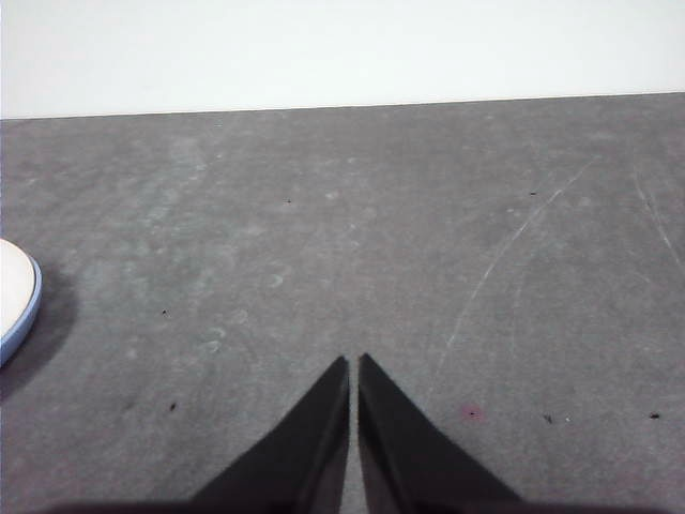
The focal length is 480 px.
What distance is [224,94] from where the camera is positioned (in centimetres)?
68.6

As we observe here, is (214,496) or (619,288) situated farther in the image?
(619,288)

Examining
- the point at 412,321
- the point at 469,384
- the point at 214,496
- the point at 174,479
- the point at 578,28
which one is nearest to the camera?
the point at 214,496

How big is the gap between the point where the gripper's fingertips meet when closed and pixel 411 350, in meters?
0.170

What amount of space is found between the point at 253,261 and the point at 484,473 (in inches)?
12.52

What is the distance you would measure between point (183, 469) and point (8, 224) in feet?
1.133

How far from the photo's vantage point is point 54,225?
441 mm

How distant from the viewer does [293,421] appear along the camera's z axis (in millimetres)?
88

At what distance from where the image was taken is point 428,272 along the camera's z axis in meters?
0.353

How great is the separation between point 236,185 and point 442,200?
20.8cm

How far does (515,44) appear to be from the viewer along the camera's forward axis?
637mm

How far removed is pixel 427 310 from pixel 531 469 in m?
0.119

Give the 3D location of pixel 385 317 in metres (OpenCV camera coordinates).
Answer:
(0.023, 0.040, 0.314)

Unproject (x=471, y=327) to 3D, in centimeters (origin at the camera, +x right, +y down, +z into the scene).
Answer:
(7.5, 4.5, 30.2)

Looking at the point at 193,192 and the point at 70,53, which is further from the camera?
the point at 70,53

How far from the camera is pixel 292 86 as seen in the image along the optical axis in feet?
2.218

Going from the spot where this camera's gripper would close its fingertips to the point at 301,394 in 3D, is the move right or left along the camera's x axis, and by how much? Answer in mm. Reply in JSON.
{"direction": "left", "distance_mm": 28}

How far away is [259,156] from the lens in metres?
0.556

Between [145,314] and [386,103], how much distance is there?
0.479 meters

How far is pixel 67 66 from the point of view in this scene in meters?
0.672

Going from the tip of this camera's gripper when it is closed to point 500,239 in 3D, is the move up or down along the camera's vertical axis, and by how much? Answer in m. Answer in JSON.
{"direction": "up", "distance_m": 0.043}

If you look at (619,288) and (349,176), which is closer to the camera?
(619,288)

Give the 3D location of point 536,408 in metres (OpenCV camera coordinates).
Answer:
(0.096, 0.079, 0.250)

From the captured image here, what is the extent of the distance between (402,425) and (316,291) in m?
0.256

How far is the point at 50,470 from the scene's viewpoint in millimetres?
231

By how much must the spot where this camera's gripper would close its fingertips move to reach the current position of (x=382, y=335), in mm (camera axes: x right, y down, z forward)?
(19, 20, 176)

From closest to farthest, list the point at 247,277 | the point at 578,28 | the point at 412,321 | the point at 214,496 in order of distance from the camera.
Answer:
1. the point at 214,496
2. the point at 412,321
3. the point at 247,277
4. the point at 578,28
